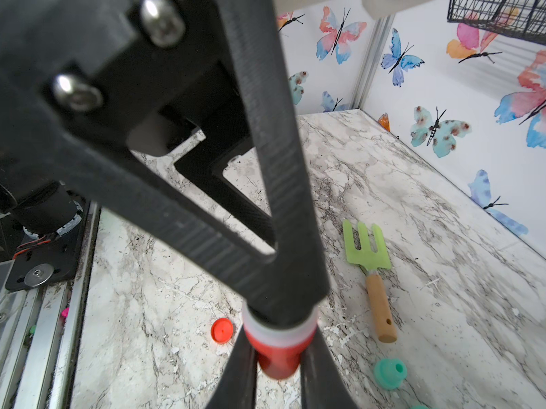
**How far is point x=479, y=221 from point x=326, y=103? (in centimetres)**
Roughly 51.0 centimetres in a straight line.

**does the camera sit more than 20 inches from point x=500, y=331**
no

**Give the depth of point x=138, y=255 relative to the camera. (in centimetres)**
Depth: 34.3 centimetres.

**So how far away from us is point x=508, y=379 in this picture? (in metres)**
Maybe 0.276 metres.

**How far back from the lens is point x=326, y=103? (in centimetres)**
Somewhere near 75.2 centimetres.

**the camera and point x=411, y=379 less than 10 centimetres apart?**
no

